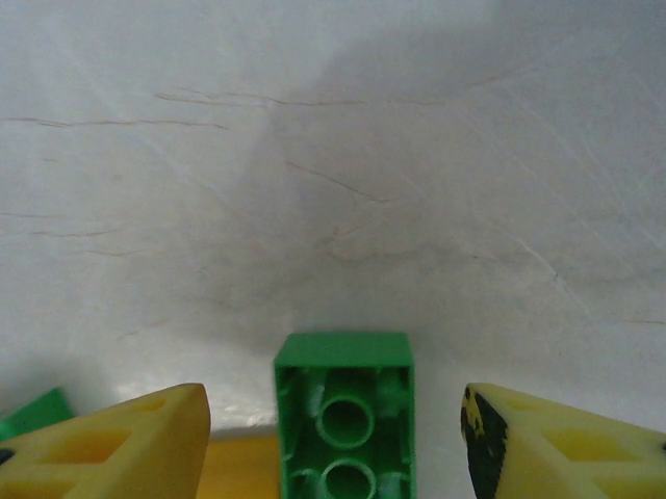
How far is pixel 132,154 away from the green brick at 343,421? approx 3.5 inches
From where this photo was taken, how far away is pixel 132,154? Looks like 4.4 inches.
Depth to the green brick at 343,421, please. It's roughly 3.8 inches from the lens.
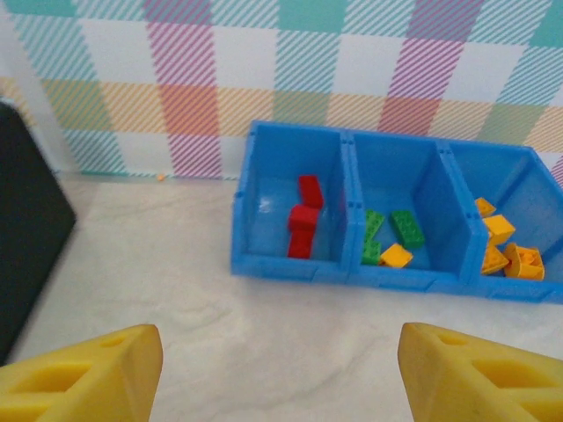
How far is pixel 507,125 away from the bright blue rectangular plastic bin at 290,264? approx 17.5 inches
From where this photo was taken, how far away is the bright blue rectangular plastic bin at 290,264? Looks like 17.5 inches.
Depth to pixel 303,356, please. It's roughly 16.4 inches from the lens.
